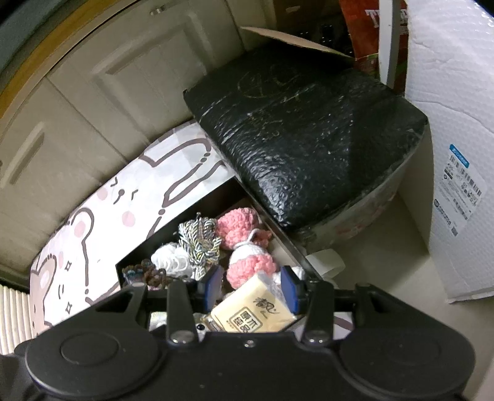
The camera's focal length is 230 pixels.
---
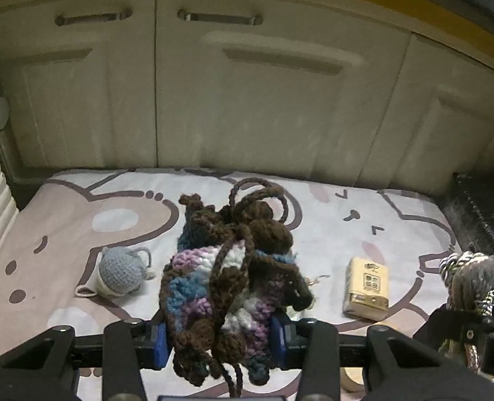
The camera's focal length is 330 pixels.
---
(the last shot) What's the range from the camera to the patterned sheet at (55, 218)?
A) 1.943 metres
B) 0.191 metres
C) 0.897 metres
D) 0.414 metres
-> D
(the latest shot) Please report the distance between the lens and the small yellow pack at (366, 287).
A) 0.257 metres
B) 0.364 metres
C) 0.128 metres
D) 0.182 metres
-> B
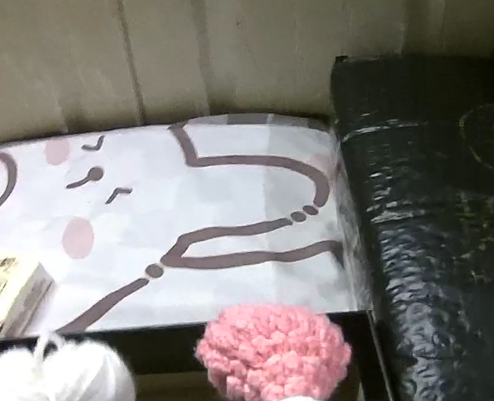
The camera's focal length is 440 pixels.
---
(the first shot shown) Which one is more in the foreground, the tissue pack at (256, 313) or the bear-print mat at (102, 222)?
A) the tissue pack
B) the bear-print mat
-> A
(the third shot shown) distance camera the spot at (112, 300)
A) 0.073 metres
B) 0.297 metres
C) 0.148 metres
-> B
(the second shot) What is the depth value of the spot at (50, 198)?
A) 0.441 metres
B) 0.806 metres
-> A
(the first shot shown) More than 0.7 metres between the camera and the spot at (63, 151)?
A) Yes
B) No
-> B
